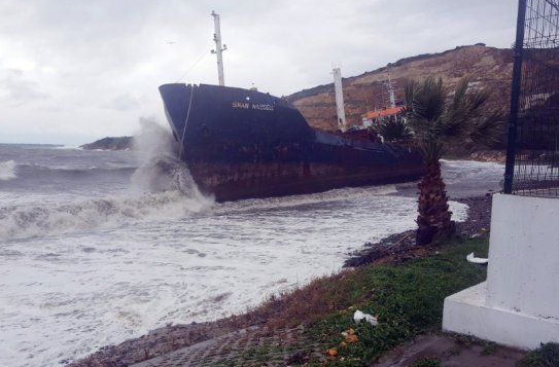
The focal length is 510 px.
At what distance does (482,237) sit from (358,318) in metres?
4.96

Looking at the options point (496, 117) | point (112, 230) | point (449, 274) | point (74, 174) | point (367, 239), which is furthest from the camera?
point (74, 174)

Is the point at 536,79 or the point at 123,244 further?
the point at 123,244

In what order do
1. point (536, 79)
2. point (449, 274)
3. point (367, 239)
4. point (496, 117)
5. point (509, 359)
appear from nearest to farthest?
1. point (509, 359)
2. point (536, 79)
3. point (449, 274)
4. point (496, 117)
5. point (367, 239)

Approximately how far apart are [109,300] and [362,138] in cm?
1915

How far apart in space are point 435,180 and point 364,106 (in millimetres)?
56088

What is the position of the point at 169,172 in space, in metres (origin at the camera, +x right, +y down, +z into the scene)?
(-4.04, -0.42, 18.48)

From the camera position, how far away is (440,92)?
25.8 feet

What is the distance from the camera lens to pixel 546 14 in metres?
4.71

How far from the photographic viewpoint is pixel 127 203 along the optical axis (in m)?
16.2

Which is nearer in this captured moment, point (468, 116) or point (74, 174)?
point (468, 116)

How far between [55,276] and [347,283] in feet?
17.1

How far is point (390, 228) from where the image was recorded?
12.6m

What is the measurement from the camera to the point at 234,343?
515 cm

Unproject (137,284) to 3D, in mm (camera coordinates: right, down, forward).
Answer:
(-2291, 1627, 8095)

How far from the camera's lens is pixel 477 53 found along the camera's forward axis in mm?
66176

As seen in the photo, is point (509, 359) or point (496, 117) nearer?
point (509, 359)

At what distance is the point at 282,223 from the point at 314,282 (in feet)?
22.8

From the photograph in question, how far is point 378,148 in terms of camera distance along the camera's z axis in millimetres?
24714

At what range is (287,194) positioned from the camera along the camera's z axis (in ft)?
66.9

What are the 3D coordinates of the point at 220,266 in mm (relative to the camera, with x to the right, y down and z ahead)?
(-1071, 1522, 9188)

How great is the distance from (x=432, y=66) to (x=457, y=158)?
20998 millimetres

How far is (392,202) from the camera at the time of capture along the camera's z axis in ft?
63.0
